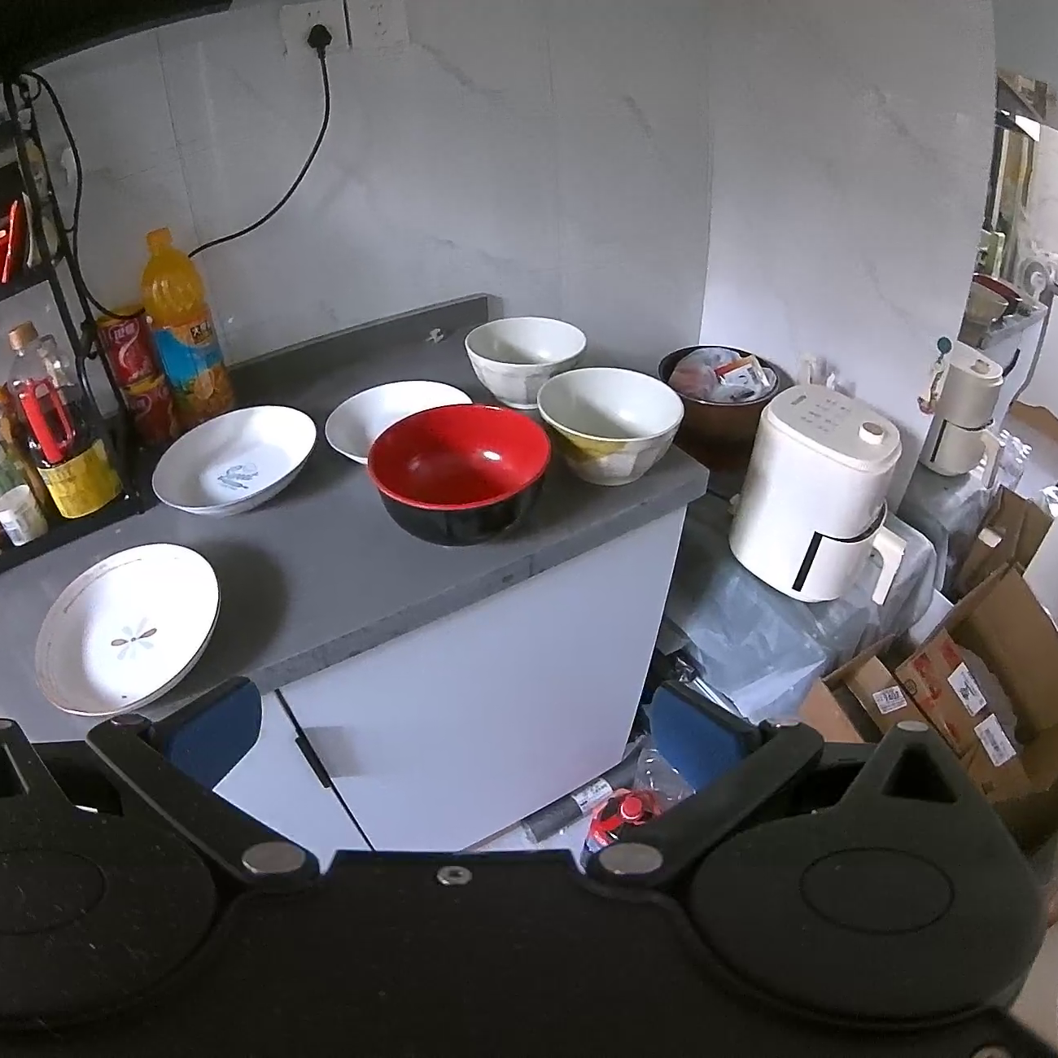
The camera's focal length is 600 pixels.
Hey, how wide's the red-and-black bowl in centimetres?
16cm
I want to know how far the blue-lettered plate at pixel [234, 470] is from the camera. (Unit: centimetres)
66cm
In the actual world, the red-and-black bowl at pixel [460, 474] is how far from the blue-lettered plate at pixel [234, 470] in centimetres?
27cm
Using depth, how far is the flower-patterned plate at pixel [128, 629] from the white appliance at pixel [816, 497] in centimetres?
77cm
